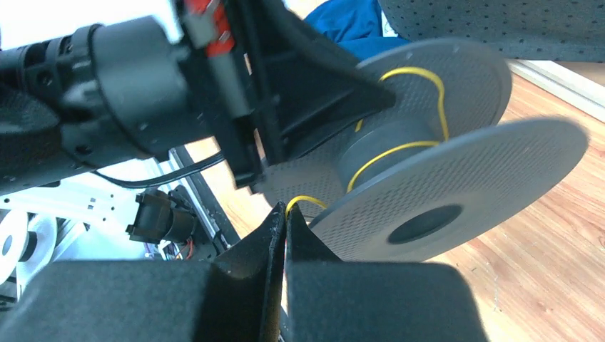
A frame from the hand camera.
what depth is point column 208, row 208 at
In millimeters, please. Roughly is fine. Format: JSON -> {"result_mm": 610}
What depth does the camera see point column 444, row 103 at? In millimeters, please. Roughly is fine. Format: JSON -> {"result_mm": 193}
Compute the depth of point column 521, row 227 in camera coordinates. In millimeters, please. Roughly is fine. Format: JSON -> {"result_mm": 367}
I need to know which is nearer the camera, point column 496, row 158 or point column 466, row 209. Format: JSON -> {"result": "point column 496, row 158"}
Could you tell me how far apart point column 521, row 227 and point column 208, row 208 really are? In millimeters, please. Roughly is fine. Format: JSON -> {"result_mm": 511}
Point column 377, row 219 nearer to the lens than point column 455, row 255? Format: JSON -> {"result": true}
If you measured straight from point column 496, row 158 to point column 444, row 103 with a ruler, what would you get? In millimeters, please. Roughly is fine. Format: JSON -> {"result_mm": 62}
